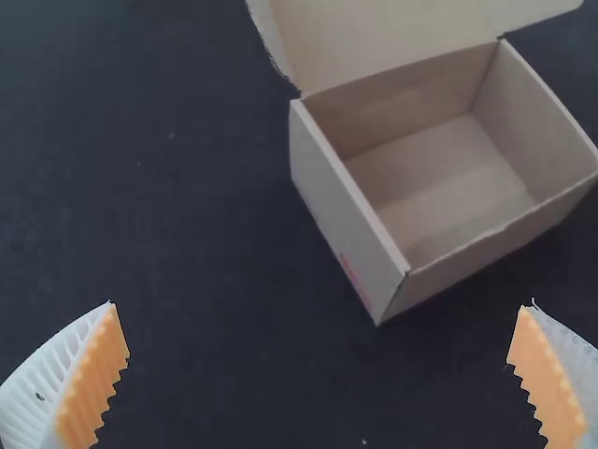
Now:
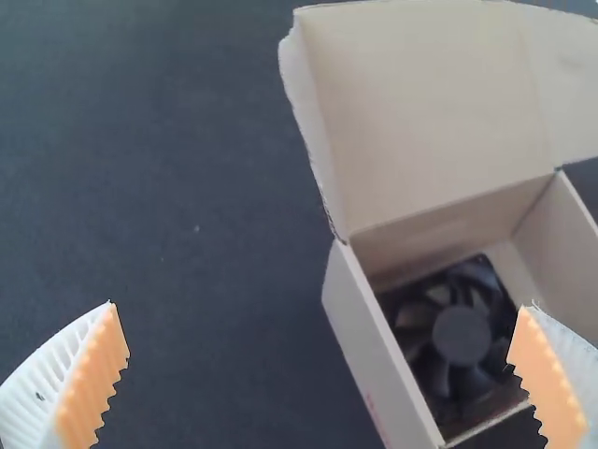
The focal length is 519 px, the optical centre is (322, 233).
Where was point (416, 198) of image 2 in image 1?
[364, 63]
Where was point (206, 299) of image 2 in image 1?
[184, 188]
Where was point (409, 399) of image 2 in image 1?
[373, 234]
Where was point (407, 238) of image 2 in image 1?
[363, 104]
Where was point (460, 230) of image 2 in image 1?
[415, 99]
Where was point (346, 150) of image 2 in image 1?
[294, 26]
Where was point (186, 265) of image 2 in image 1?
[165, 161]
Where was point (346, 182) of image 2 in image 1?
[296, 53]
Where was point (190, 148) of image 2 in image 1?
[163, 65]
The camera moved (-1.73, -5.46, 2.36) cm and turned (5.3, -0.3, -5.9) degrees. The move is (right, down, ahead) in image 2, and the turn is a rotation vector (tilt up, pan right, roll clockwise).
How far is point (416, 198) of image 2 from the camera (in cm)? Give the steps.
Same point in image 1: (364, 63)
Lens distortion: too large to triangulate
Depth by eye ≈ 29.6 cm
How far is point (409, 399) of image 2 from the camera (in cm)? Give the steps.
Same point in image 1: (373, 234)
Lens distortion: too large to triangulate
Depth by eye ≈ 24.2 cm
